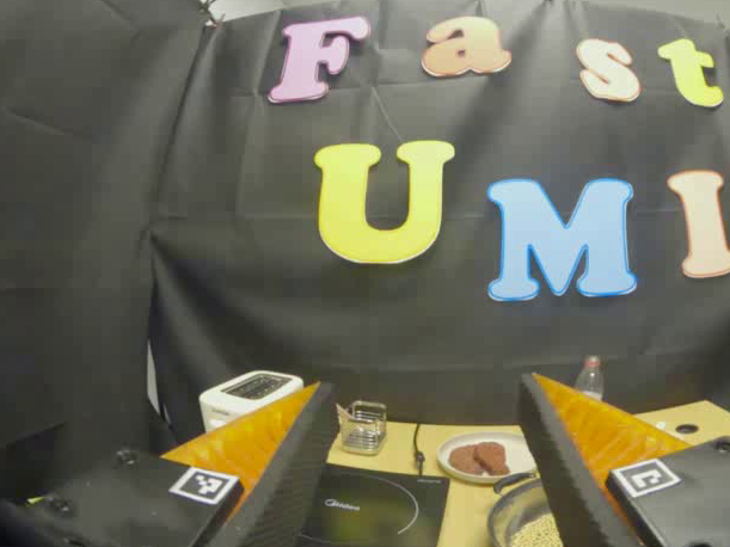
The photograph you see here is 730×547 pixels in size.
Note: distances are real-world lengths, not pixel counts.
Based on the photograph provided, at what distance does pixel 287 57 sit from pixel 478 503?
4.461 feet

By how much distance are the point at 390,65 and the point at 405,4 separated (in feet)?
1.051

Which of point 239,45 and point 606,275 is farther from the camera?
point 239,45

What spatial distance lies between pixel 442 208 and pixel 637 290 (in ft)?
1.720

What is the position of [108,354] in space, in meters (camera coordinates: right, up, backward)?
(-0.669, -0.262, -0.808)

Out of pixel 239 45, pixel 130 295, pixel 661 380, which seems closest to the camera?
pixel 661 380

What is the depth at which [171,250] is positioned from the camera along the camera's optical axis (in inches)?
40.42

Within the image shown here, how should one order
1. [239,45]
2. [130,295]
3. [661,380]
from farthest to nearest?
[239,45], [130,295], [661,380]

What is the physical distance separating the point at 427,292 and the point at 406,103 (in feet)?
1.828

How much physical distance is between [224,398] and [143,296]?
49.9 centimetres

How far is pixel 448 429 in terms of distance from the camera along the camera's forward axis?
831 millimetres

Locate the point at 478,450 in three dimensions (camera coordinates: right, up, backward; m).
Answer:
(0.210, -0.417, -0.673)

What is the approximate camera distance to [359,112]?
3.041 feet

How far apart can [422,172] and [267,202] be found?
0.412 metres

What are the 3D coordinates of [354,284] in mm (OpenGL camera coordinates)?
(-26, -32, -916)

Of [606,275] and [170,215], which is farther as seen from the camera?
[170,215]

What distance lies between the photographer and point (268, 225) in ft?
3.155

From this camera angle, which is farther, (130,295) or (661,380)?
(130,295)

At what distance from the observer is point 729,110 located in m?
0.623

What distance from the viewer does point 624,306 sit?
732mm

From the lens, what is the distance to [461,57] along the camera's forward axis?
87.1cm

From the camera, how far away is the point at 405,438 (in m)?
0.803

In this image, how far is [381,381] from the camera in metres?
0.900
